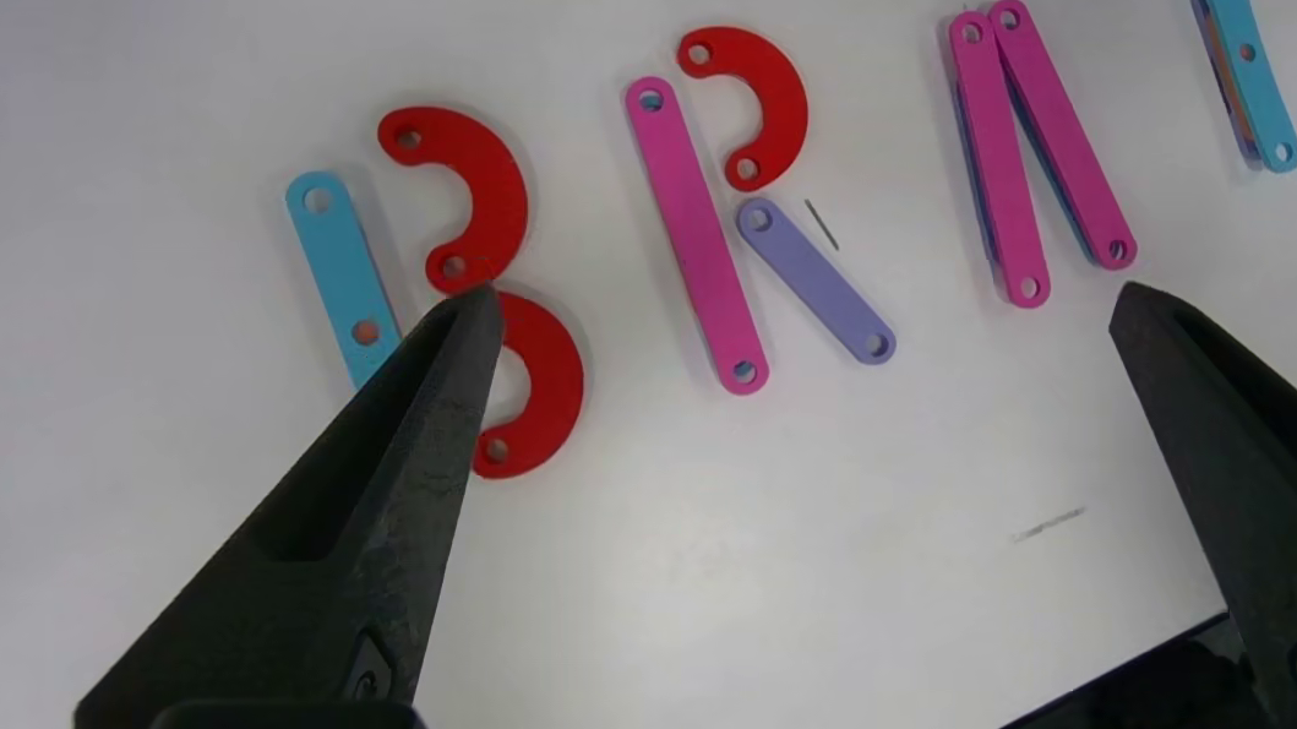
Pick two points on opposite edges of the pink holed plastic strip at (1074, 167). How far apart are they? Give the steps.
Physical size ≈ 13.0 cm
Edges: (998, 1), (1121, 268)
Apparent size = √((1121 - 998)² + (268 - 1)²) = 294 px
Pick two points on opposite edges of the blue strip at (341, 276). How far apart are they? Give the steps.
Physical size ≈ 2.1 cm
Edges: (317, 286), (374, 265)
Apparent size = √((374 - 317)² + (286 - 265)²) = 61 px
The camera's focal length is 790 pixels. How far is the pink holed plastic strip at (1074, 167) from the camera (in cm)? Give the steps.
Depth = focal length · physical size / apparent size = 790 · 13.0 / 294 = 34.9 cm
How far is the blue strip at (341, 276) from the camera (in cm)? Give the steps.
Depth = focal length · physical size / apparent size = 790 · 2.1 / 61 = 27.2 cm
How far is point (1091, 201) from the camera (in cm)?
35.1
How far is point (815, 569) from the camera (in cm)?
32.9
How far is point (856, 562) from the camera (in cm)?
33.3
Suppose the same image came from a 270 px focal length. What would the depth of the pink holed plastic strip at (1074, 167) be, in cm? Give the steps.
Depth = focal length · physical size / apparent size = 270 · 13.0 / 294 = 11.9 cm
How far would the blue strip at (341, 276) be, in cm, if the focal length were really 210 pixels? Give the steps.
Depth = focal length · physical size / apparent size = 210 · 2.1 / 61 = 7.2 cm
